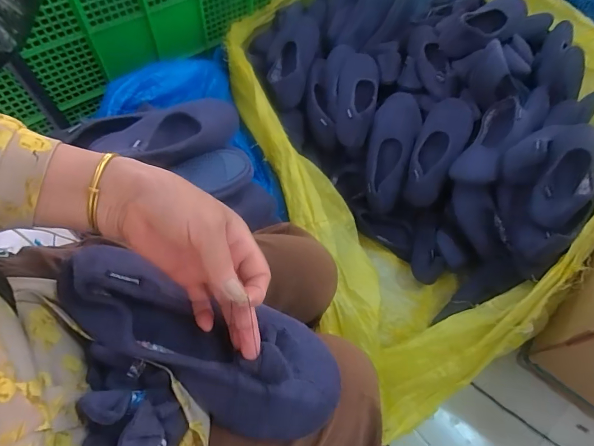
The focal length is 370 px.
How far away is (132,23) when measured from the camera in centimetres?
88.9

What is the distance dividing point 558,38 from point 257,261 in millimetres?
1302

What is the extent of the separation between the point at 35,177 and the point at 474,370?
29.12 inches

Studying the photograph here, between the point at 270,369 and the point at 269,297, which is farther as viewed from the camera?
the point at 269,297

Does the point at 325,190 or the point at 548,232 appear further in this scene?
the point at 325,190

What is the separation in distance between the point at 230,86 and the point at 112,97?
287mm

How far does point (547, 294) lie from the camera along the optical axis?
27.10 inches

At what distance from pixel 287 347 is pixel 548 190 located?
2.263 feet

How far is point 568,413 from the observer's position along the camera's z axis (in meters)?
0.785

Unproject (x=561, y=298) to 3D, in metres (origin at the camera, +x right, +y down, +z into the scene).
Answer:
(0.527, 0.152, 0.742)

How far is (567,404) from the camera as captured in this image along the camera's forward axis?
2.598 feet

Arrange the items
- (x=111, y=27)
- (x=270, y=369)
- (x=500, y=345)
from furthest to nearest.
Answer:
(x=111, y=27) > (x=500, y=345) > (x=270, y=369)

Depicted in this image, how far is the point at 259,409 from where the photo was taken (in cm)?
28.7

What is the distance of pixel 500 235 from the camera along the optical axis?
2.825ft

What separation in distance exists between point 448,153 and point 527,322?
398 millimetres

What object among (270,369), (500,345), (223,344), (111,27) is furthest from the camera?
(111,27)

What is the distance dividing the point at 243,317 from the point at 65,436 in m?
0.145

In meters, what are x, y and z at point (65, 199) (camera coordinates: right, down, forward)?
(-0.168, -0.017, 0.270)

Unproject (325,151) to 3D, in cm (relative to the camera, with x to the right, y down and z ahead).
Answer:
(7.2, -17.9, 93.4)

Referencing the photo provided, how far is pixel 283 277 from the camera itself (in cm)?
38.1

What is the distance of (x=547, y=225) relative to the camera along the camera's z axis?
2.414 ft

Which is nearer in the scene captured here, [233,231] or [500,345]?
[233,231]

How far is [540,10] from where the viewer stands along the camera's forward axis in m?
1.141
